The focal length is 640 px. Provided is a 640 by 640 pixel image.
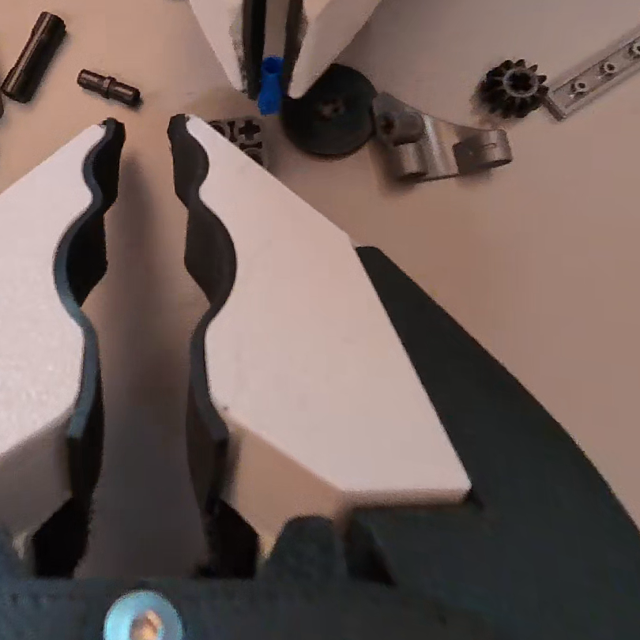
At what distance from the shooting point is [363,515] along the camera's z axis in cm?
7.0

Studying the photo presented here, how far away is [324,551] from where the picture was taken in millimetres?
65

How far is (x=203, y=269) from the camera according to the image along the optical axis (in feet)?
0.344

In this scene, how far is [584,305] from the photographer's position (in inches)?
6.35

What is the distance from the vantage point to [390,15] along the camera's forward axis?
0.159 meters

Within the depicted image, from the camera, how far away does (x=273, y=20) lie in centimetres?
15.7

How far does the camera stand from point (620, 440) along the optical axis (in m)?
0.161

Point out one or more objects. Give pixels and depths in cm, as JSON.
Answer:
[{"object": "black pin", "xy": [108, 87], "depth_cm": 14.3}, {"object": "blue pin", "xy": [270, 84], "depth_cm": 12.2}, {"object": "gear", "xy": [513, 87], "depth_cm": 16.0}, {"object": "plate", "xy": [638, 50], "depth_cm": 16.4}, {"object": "table", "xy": [622, 335], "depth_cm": 16.2}, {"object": "wheel", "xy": [329, 111], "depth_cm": 15.4}]
